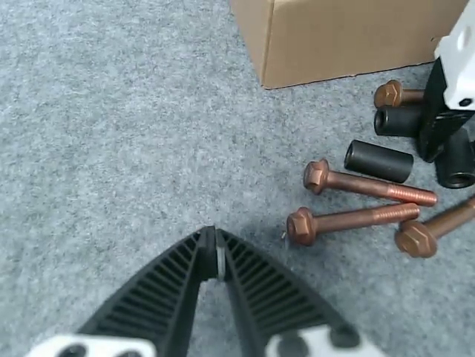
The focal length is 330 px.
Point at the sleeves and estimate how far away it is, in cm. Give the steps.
Pixel: (378, 160)
Edges: (374, 177), (382, 147)
Size in the image = √((382 − 374)² + (177 − 147)²) = 31 px
Physical size ≈ 1.8 cm
Distance = focal length × physical size / size in the image = 330 × 1.8 / 31 = 19.2 cm
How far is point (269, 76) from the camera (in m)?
0.22
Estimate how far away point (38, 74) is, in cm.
23.3
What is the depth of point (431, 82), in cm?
17.5
